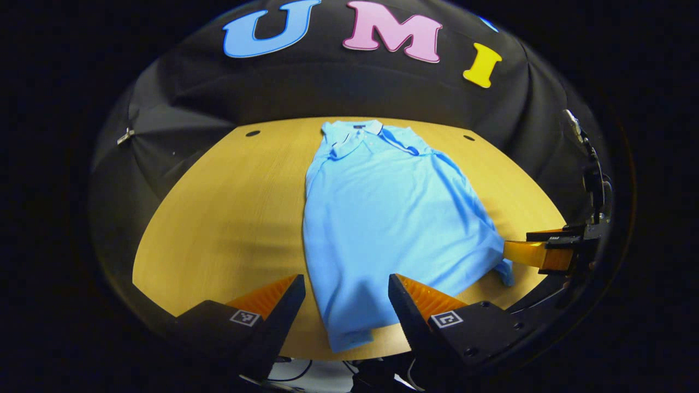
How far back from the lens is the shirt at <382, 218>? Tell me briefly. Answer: From the viewpoint of this photo, the shirt at <382, 218> is 241mm away.
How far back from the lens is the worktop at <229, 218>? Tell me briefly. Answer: From the viewpoint of this photo, the worktop at <229, 218> is 223mm away.
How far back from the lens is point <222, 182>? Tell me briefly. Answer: From the viewpoint of this photo, point <222, 182> is 288mm away.
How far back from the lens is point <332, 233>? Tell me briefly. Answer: From the viewpoint of this photo, point <332, 233> is 218mm away.
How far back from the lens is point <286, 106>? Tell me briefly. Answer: From the viewpoint of this photo, point <286, 106> is 532mm away.
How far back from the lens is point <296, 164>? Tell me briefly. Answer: From the viewpoint of this photo, point <296, 164> is 338mm away.
